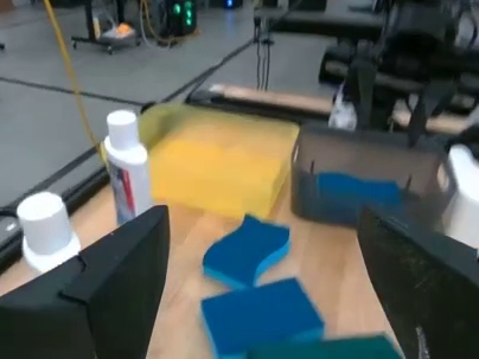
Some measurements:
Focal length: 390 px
The distance from the camera to the labelled bottle at pixel [123, 147] comes out to 34.9 cm.
The straight-line distance between the gripper tips and the blue sponge at pixel [253, 247] is 34.4 cm.
In this image, the labelled bottle at pixel [123, 147] sits on the gripper's left.
